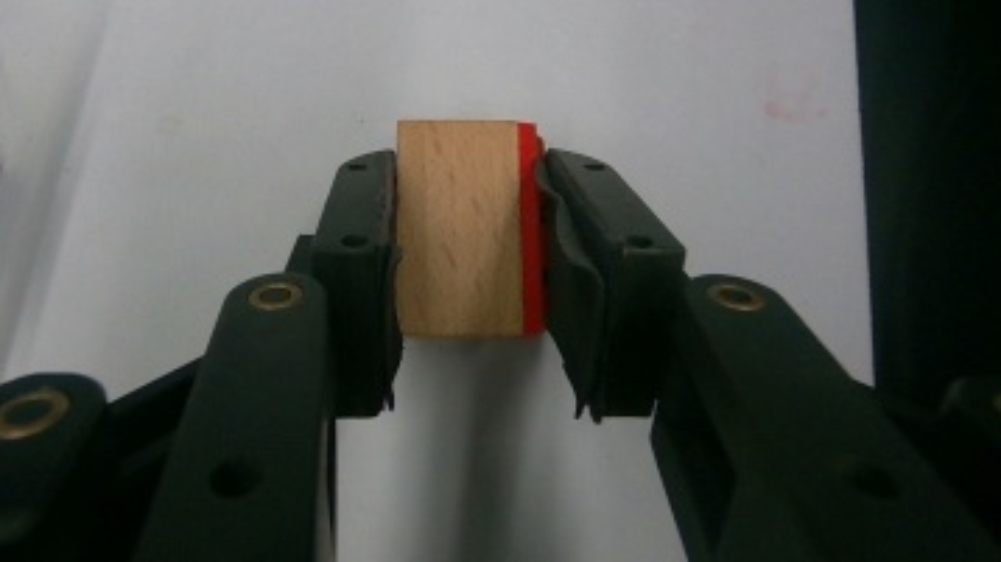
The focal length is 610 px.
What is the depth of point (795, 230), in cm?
12.1
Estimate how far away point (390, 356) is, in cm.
8.2
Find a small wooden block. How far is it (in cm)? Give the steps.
Pixel: (459, 227)
Endpoints: (471, 121), (471, 336)
Size in the image = 336 - 121 = 215 px
Physical size: about 3.3 cm
Distance = focal length * physical size / size in the image = 610 * 3.3 / 215 = 9.4 cm
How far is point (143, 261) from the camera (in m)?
0.116
